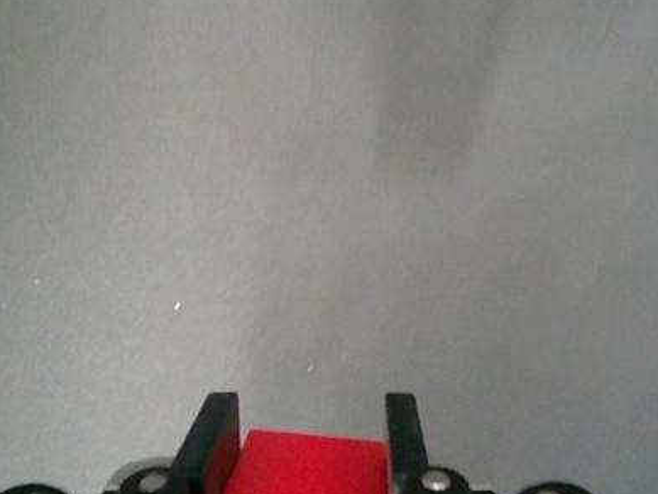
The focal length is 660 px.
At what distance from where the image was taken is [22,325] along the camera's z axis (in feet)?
0.991

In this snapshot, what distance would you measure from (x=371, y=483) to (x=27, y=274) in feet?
0.690

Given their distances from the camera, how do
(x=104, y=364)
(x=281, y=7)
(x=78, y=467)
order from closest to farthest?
1. (x=281, y=7)
2. (x=104, y=364)
3. (x=78, y=467)

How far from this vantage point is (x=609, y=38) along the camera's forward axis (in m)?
0.267

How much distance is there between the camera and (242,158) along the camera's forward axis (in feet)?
0.915

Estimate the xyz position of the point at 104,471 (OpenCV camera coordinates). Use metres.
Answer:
(-0.112, 0.112, 0.334)

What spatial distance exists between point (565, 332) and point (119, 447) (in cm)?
22.5

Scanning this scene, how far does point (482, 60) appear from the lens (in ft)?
0.880

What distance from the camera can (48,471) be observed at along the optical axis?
0.331 metres

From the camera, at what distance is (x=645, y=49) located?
269mm

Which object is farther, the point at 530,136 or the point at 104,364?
the point at 104,364

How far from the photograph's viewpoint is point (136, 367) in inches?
12.30

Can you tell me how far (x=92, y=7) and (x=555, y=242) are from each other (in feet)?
0.732

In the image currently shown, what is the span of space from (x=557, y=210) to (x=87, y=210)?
0.208 metres

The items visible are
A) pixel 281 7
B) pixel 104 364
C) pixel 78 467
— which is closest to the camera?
pixel 281 7

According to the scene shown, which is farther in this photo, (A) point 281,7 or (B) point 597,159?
(B) point 597,159

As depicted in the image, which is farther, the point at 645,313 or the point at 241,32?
the point at 645,313

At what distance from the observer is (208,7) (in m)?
0.257

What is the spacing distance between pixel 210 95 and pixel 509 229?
144 millimetres

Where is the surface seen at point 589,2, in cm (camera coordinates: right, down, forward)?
(10.7, -10.1, 26.2)

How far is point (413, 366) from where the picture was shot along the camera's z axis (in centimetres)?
31.8

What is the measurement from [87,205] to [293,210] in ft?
0.292

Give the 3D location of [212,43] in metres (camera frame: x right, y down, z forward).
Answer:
(-0.047, -0.083, 0.262)
